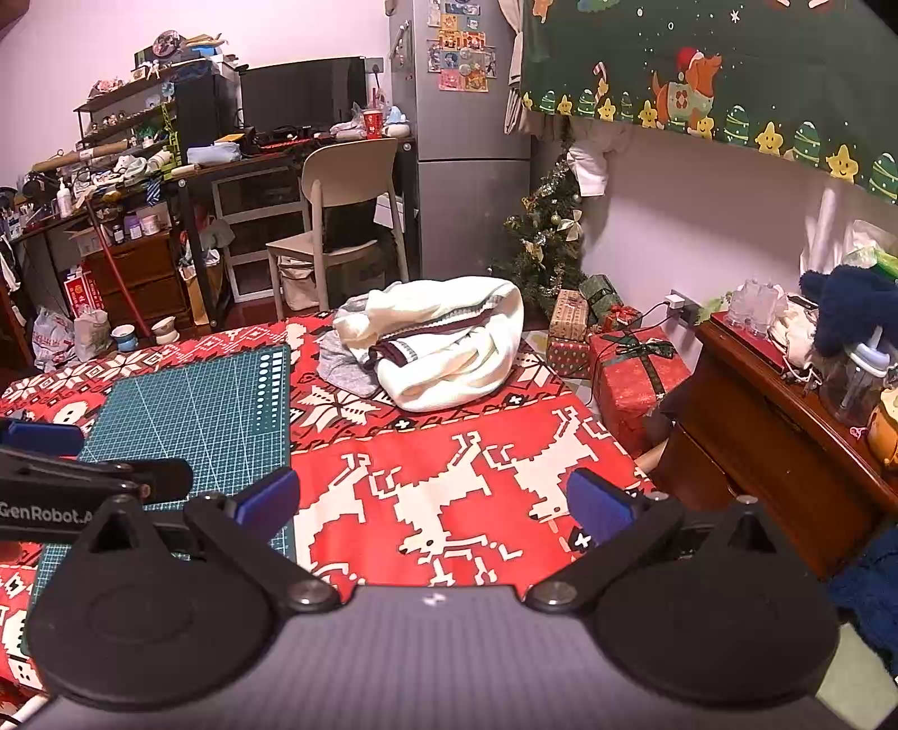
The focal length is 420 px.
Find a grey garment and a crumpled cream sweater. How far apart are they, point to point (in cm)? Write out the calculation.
Grey garment: pixel (346, 368), depth ≈ 49.9 cm
Crumpled cream sweater: pixel (449, 348), depth ≈ 45.5 cm
Difference in the image plane ≈ 12.6 cm
Depth difference = 49.9 - 45.5 = 4.4 cm
Straight-line distance = √(difference in the image plane² + depth difference²) = √(12.6² + 4.4²) = 13.3 cm
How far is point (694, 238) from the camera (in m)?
0.963
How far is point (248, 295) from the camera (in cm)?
193.5
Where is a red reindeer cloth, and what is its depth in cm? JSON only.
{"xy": [438, 494], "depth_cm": 34.8}
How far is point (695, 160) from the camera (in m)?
0.860
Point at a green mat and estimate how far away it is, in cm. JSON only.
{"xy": [197, 416], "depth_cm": 44.4}
